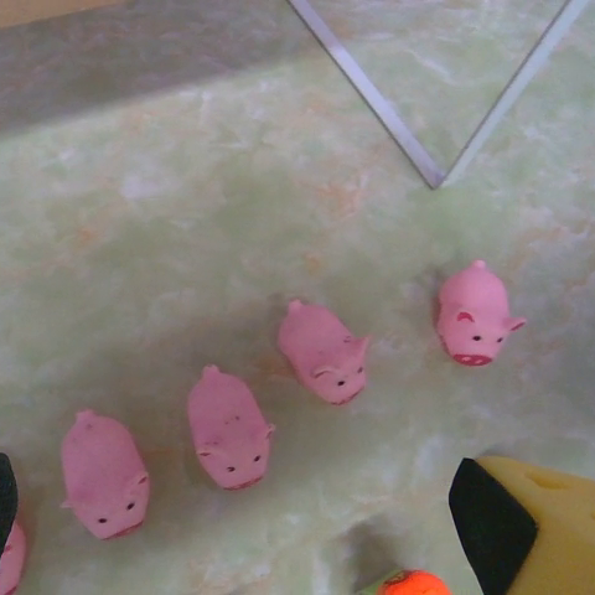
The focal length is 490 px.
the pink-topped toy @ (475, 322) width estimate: 1.5 inches.
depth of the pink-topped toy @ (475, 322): 8.8 inches.
